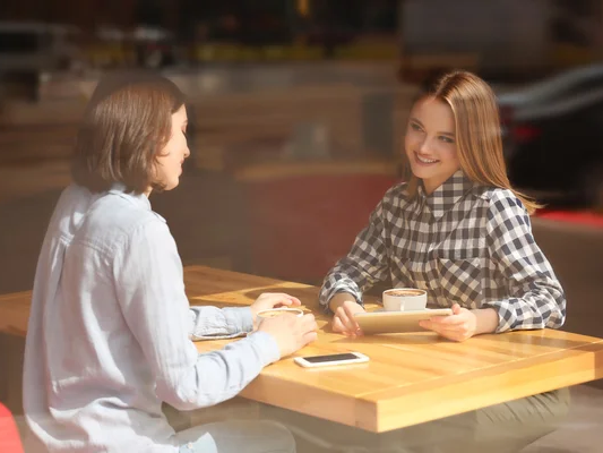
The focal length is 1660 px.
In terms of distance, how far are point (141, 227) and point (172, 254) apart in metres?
0.09

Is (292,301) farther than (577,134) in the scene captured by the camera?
No

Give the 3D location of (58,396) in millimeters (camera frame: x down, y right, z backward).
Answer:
(351, -501, -3422)

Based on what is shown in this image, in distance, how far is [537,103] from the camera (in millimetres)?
5050

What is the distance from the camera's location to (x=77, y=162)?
3.61 metres

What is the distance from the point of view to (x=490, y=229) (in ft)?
14.2

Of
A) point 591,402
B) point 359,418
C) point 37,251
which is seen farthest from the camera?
point 591,402

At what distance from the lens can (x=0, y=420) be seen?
12.1ft

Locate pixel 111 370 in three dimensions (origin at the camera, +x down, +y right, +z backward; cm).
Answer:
(29, -38, -332)

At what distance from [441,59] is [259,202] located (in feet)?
2.30

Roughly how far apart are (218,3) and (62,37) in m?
0.55

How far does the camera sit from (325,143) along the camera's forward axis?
16.5 ft

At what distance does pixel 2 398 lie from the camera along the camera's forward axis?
3.93 metres

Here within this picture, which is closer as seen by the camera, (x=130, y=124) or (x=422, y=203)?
(x=130, y=124)

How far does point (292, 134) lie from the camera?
4808 mm

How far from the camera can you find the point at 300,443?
4332 mm

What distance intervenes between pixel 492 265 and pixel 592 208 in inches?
30.6

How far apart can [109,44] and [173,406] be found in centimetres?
102

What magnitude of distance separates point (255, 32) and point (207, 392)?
139 centimetres

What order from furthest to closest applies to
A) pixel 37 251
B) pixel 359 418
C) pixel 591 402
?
pixel 591 402 > pixel 37 251 > pixel 359 418

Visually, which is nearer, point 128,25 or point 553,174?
point 128,25

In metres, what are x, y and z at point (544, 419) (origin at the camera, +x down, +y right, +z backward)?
(0.50, 0.63, -4.33)

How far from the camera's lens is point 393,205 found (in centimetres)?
472
